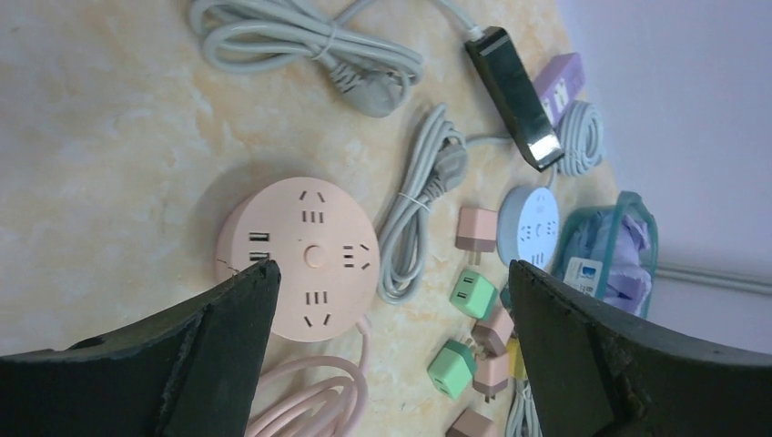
Q: Seen through the back of a slide of this image, which side holds the purple power strip, right or left?
A: left
Q: Would the purple power strip be cut away before the middle if you cropped the photo bit by bit from its left side?
A: no
